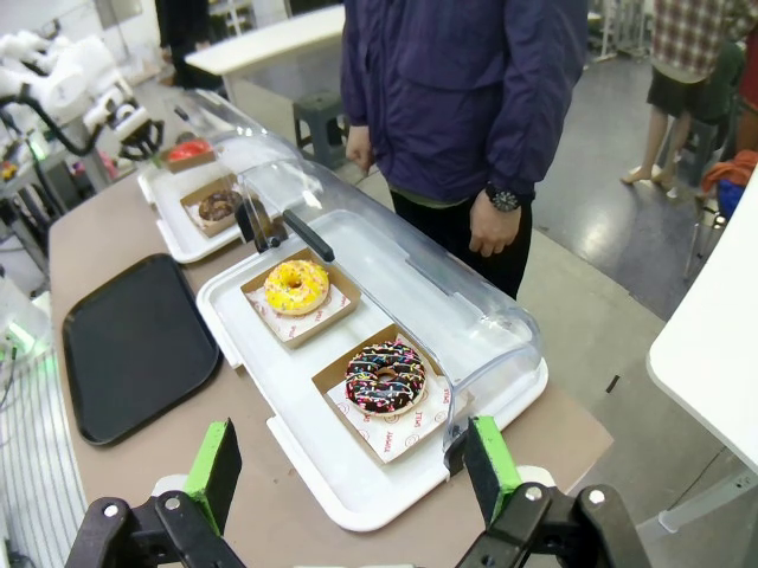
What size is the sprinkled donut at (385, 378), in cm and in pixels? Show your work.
True size ≈ 9.0 cm
Opposite edges: (346, 378), (424, 378)
Size in pixels = 424 - 346 = 78 px
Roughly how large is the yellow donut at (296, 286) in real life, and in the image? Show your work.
True size ≈ 9.4 cm
Opposite edges: (264, 288), (328, 288)
Size in pixels = 328 - 264 = 64 px
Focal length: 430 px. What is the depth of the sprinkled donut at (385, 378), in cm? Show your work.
Depth = focal length × true size / size in pixels = 430 × 9.0 / 78 = 49.6 cm
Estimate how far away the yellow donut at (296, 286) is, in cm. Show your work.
Depth = focal length × true size / size in pixels = 430 × 9.4 / 64 = 63.2 cm
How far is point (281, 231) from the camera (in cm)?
66.9
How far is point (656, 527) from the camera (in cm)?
70.3
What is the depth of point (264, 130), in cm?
69.4
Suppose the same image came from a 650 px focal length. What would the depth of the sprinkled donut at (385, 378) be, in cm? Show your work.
Depth = focal length × true size / size in pixels = 650 × 9.0 / 78 = 75.0 cm
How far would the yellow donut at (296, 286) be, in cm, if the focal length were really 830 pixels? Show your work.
Depth = focal length × true size / size in pixels = 830 × 9.4 / 64 = 121.9 cm
